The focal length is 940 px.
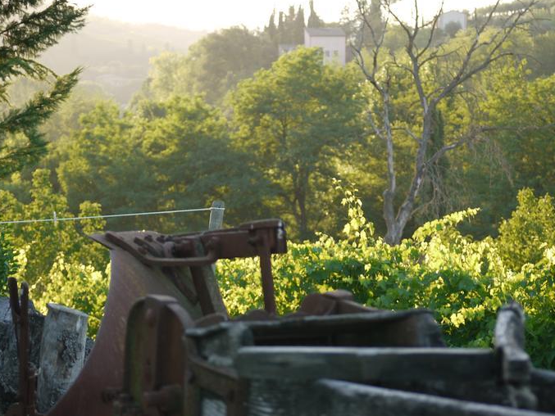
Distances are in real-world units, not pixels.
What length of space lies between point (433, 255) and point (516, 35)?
6803 cm

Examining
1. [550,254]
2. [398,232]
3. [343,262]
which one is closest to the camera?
[550,254]

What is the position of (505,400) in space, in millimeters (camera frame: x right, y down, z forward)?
(596, 503, 2418)

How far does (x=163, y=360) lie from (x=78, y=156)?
177 feet

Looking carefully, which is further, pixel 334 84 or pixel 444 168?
pixel 334 84

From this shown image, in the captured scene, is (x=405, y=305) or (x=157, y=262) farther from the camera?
(x=405, y=305)

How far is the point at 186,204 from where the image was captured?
2001 inches

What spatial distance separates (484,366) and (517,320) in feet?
0.63

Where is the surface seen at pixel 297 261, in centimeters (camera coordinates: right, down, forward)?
(17, 47, 815)

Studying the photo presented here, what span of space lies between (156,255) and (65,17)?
966cm

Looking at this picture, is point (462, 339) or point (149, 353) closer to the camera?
point (149, 353)

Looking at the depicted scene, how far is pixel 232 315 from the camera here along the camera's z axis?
8.93 meters

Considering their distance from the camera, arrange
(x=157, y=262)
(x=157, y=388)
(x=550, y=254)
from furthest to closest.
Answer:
(x=550, y=254) > (x=157, y=262) > (x=157, y=388)

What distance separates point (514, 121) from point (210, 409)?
48.5m

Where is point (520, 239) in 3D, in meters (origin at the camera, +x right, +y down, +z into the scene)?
(8.05, 1.04, 30.67)

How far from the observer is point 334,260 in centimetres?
789

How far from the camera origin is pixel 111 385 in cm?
355

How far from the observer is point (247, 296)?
8746 millimetres

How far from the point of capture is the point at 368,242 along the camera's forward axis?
32.5 feet

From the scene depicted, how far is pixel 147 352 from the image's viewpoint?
286cm

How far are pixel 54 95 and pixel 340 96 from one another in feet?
144

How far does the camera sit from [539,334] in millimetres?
6499

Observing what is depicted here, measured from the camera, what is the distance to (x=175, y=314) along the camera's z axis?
280 centimetres
